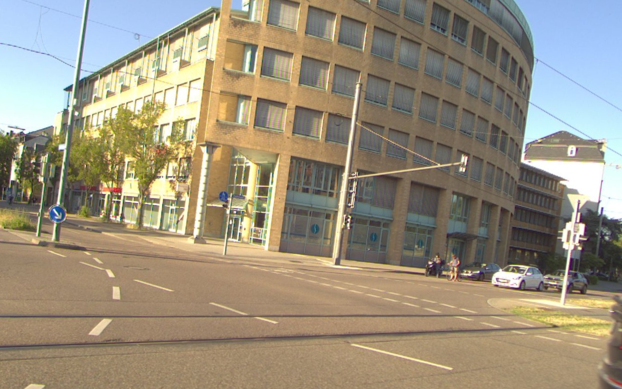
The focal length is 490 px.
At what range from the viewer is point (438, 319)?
478 inches

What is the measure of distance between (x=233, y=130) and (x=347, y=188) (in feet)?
29.3

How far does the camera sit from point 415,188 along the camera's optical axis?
42418mm

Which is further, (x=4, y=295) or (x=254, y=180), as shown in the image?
(x=254, y=180)

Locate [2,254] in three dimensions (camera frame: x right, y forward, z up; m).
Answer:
(-8.63, 12.85, -1.58)

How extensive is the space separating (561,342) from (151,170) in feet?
125

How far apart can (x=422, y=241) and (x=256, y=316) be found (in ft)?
118

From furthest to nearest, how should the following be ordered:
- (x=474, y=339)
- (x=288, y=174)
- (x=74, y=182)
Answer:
(x=74, y=182) → (x=288, y=174) → (x=474, y=339)

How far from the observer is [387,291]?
17546 millimetres

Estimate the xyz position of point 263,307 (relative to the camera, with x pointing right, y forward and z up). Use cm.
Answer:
(-97, 991, -223)

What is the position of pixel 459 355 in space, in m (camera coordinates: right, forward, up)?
(2.31, 7.75, -2.42)

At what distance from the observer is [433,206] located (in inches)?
1730

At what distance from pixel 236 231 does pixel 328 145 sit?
1462 cm

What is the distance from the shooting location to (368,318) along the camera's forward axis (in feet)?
34.7

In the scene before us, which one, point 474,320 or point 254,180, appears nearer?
point 474,320

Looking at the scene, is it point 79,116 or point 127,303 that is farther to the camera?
point 79,116

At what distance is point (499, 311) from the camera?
16.0 meters

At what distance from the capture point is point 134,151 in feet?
137

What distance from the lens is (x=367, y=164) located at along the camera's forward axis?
127 ft

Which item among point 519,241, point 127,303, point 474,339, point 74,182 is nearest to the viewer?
point 127,303

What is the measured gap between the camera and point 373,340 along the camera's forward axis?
8.26 meters

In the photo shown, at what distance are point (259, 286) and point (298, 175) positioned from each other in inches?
1151

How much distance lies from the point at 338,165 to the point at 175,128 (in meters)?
14.2
